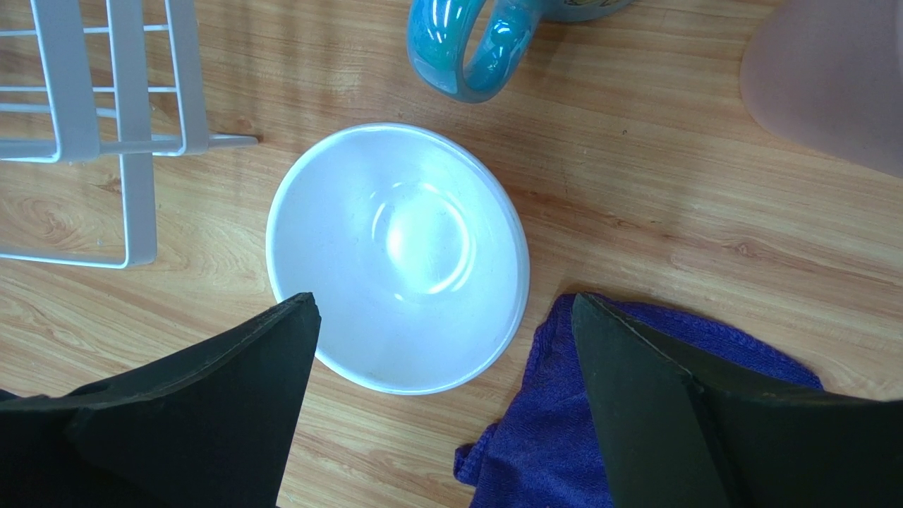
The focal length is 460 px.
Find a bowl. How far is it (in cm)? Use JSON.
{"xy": [396, 238], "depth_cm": 23.7}
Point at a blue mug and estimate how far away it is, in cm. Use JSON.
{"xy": [440, 22], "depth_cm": 12.0}
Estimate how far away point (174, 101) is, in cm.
26.4
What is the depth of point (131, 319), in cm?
31.8
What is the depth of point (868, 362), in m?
0.201
